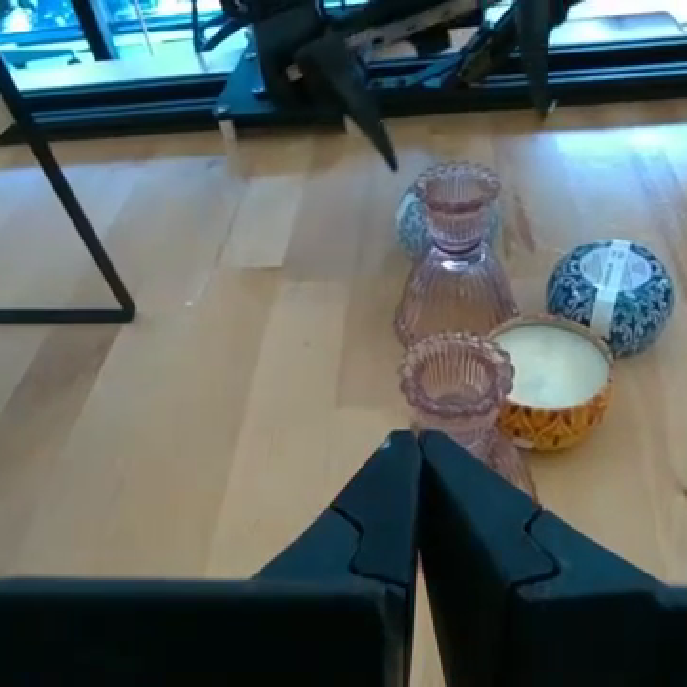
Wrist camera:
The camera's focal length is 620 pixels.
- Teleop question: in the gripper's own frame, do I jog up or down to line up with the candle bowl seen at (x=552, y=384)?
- Down.
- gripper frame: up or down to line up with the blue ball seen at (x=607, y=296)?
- Down.
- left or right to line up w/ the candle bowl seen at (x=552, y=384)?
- Right.
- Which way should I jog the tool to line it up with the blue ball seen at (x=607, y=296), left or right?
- Right.
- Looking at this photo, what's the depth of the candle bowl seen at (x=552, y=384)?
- 27.2 centimeters.
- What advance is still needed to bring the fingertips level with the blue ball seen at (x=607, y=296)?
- 19.5 centimeters.
